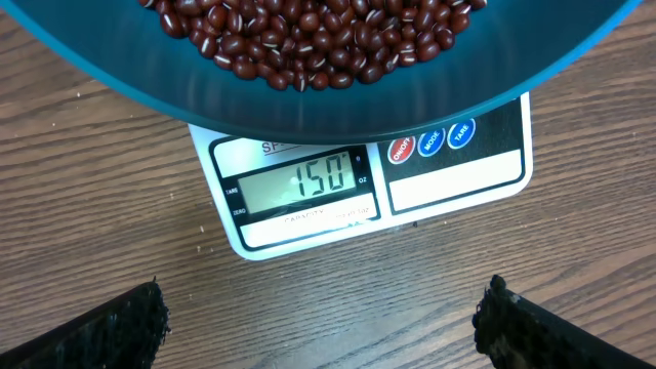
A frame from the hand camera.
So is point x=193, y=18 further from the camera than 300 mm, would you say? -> No
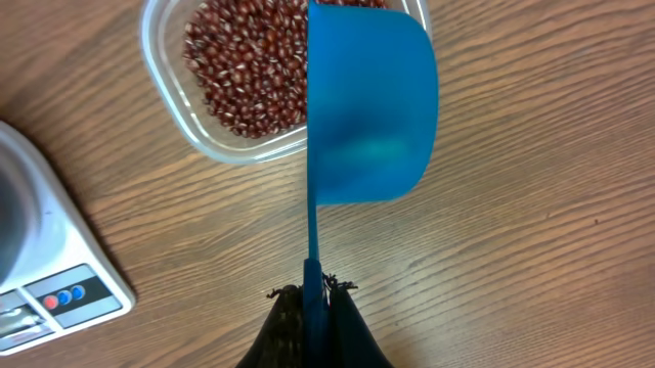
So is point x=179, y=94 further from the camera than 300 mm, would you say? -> No
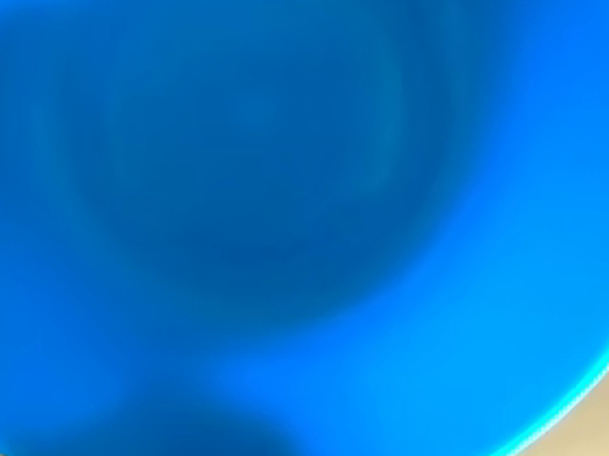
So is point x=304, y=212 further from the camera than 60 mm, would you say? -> Yes
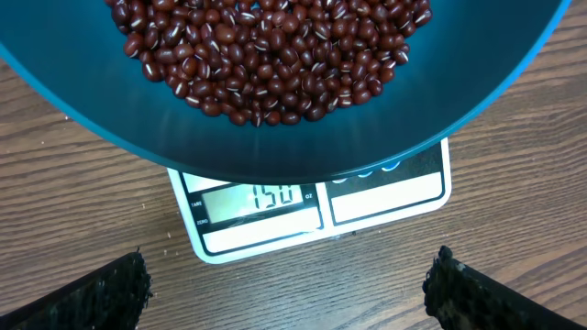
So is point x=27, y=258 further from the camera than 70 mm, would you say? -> Yes
